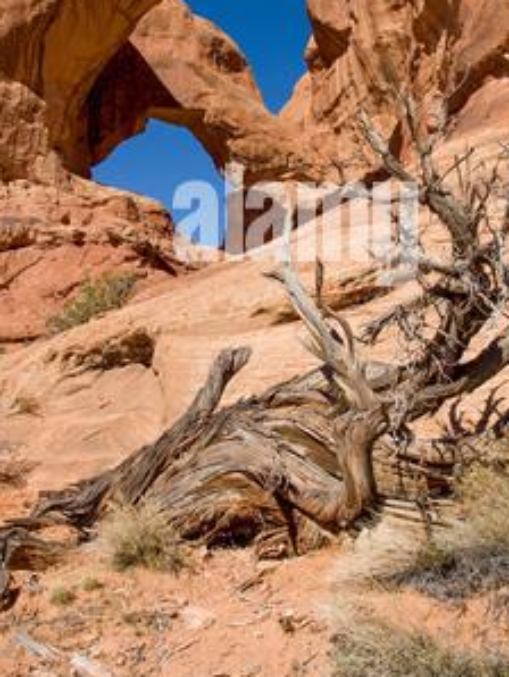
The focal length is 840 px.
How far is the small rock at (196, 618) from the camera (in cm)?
420.3
